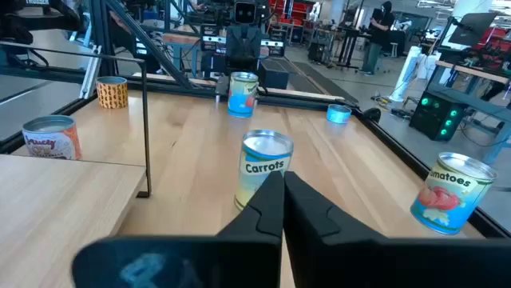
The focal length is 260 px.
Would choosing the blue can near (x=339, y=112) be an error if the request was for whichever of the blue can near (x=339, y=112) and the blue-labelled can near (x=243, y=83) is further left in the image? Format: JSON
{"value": "yes"}
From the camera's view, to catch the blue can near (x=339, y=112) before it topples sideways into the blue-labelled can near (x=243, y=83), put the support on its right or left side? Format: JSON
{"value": "left"}
